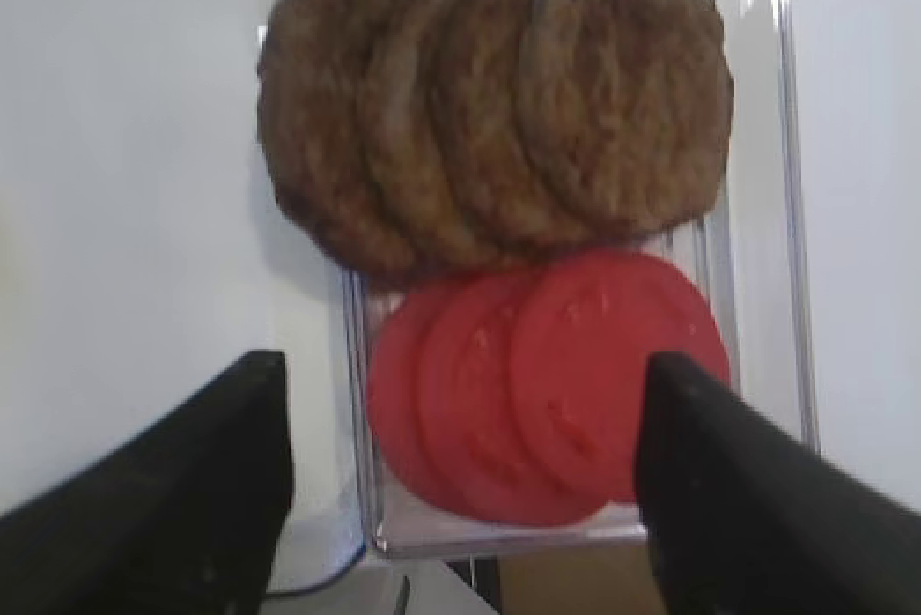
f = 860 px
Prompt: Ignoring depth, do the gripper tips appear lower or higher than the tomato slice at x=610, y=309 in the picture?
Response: lower

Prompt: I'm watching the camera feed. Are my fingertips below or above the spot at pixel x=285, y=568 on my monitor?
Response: above

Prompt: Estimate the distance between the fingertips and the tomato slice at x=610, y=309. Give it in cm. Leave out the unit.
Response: 15.1

